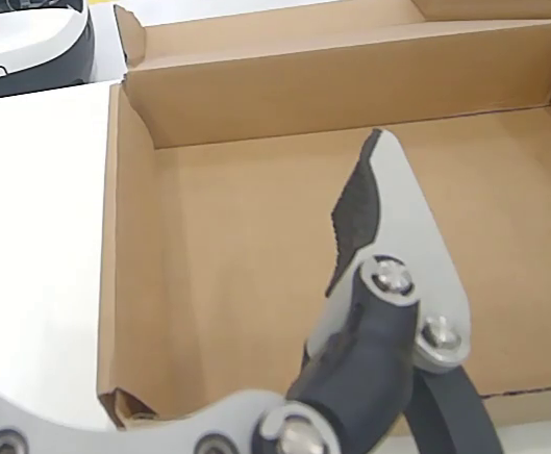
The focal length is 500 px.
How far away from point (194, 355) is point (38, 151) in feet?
0.700

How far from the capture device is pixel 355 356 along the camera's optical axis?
0.275 feet

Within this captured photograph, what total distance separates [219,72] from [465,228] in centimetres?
17.9

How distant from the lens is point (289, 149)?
1.256 ft

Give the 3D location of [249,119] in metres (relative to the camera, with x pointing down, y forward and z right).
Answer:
(-0.078, 0.376, -0.016)

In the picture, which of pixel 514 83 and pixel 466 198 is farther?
pixel 514 83

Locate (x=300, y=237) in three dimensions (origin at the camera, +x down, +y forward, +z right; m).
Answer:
(0.006, 0.336, 0.015)

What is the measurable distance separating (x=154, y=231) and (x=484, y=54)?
26.1 centimetres

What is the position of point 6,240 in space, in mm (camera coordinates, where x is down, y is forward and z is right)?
(16, 332, -187)

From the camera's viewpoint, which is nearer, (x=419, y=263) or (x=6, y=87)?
(x=419, y=263)

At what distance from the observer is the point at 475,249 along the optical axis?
1.114 feet

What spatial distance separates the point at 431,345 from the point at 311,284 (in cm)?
22.0

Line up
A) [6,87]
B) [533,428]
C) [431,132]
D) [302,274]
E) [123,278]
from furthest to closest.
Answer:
[6,87], [431,132], [302,274], [533,428], [123,278]

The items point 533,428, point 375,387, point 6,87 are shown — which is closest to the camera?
point 375,387

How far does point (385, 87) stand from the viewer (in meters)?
0.385

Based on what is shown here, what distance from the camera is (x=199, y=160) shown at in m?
0.372

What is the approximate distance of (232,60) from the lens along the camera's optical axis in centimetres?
34.9

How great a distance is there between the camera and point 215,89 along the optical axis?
14.06 inches

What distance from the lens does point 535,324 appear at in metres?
0.312

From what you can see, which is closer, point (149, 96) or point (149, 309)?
point (149, 309)

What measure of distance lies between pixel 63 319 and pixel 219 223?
4.60 inches

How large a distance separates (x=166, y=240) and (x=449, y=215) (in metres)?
0.174

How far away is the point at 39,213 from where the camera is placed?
346mm
